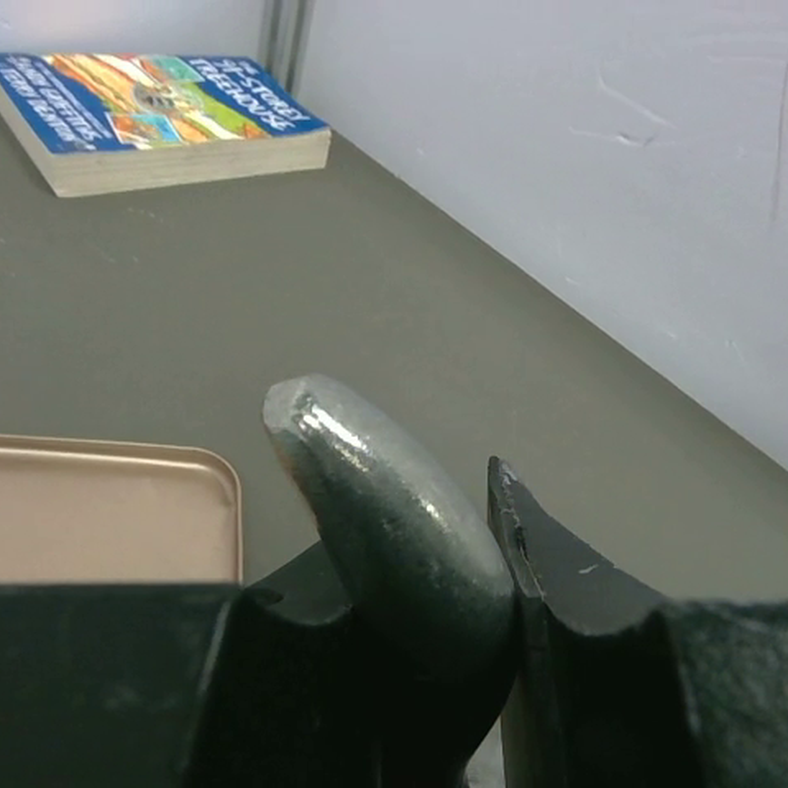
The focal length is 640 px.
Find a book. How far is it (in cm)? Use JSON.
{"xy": [104, 123], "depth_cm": 41.0}
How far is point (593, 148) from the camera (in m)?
0.472
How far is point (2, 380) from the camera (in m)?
0.299
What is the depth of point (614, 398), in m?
0.444
